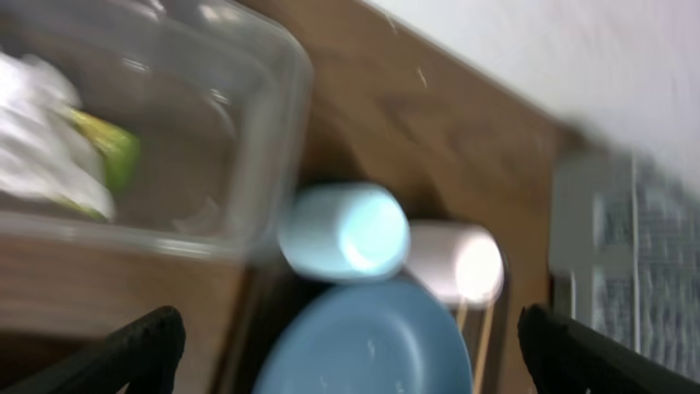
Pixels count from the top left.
> how far left or right do the fingers have to go to be in line with the white tissue at pixel (51, 170)
15.8 cm left
> How far would my fingertips travel in a straight line to get to the small white cup at pixel (343, 230)?
approximately 13.0 cm
> 5.1 cm forward along the gripper axis — would that still leave it short of the white tissue at pixel (51, 170)? (Y/N)
Y
